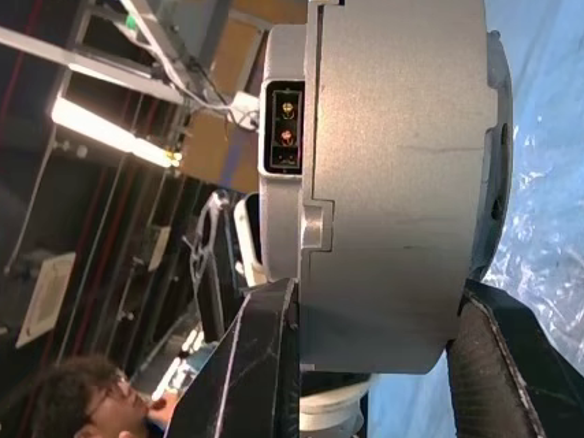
What distance is there between point (164, 6) and point (376, 178)?
[A] 0.82 meters [B] 1.30 meters [C] 2.06 meters
-> [A] 0.82 meters
Find how much deeper point (561, 155) is than point (312, 355) in this image.
[A] 0.22 meters [B] 0.11 meters
-> [A] 0.22 meters
Say which is more distant from the camera: point (346, 388) or point (491, 119).
[A] point (491, 119) [B] point (346, 388)
-> [B] point (346, 388)
Which is further into the scene, point (164, 6) or point (376, 178)?
[A] point (376, 178) [B] point (164, 6)
-> [B] point (164, 6)
Give the depth of point (268, 84) relative to the camera.
[A] 0.02 meters [B] 0.04 meters [C] 0.06 meters [D] 0.09 meters
-> [D] 0.09 meters
